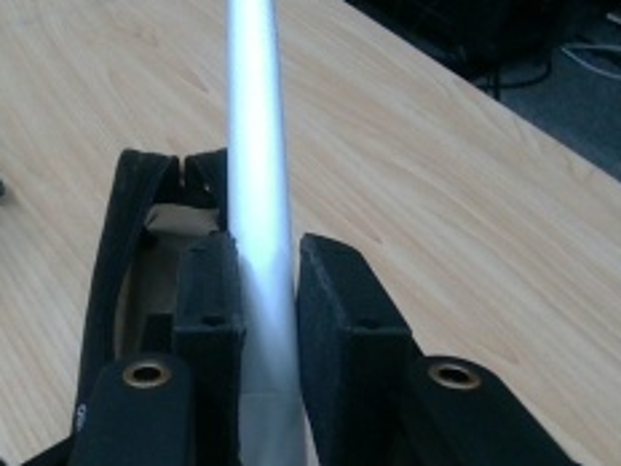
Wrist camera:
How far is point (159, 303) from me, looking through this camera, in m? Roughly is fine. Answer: 0.30 m.
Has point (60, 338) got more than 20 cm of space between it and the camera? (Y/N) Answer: Y.
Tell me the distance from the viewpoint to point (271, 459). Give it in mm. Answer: 90 mm.
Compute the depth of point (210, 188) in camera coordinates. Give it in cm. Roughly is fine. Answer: 28 cm.
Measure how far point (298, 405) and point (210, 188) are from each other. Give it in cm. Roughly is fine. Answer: 20 cm.
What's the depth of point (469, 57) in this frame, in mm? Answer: 1641 mm.
